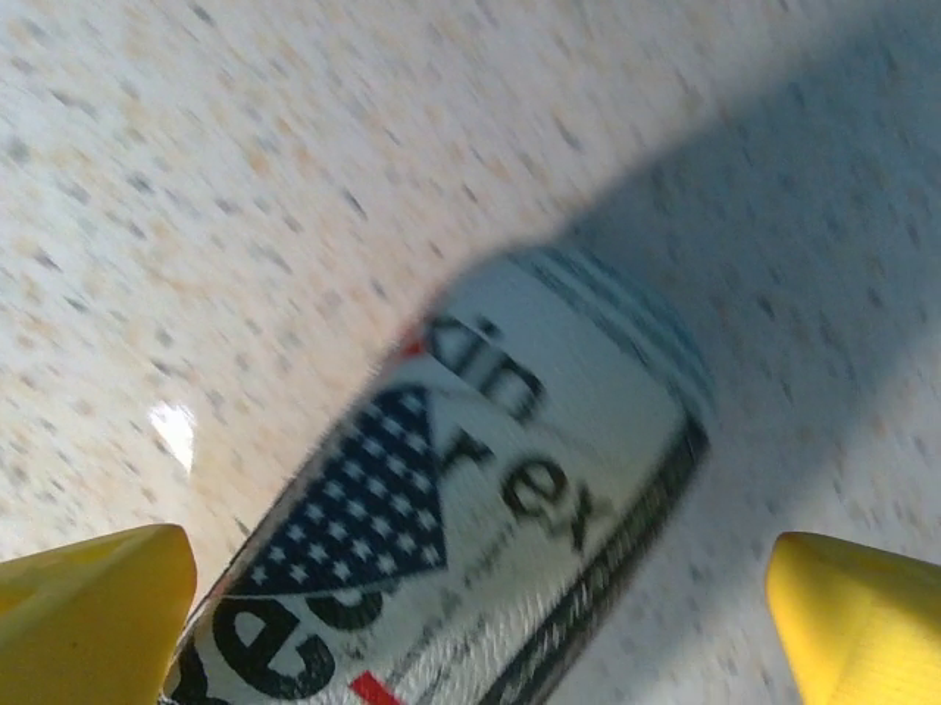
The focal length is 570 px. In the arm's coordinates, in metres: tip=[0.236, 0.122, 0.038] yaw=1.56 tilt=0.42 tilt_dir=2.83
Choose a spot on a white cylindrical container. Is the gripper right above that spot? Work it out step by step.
White cylindrical container: at (485, 514)
Where the gripper would land: (478, 561)
Gap right in the picture: about 0.000 m
Gap up in the picture: about 0.012 m
Picture right, in the arm's axes = (cos(yaw), sin(yaw)) = (cos(1.56), sin(1.56)) = (0.011, 1.000)
Picture up, in the arm's axes = (-sin(yaw), cos(yaw)) = (-1.000, 0.011)
Move = gap right * picture right + gap up * picture up = 0.000 * (0.011, 1.000) + 0.012 * (-1.000, 0.011) = (-0.012, 0.000) m
Goal = tip + move = (0.236, 0.122) + (-0.012, 0.000) = (0.224, 0.122) m
Length of the move = sqrt((-0.012)^2 + 0.000^2) = 0.012 m
Lined up (within 0.02 m)? 0.012 < 0.02, so yes
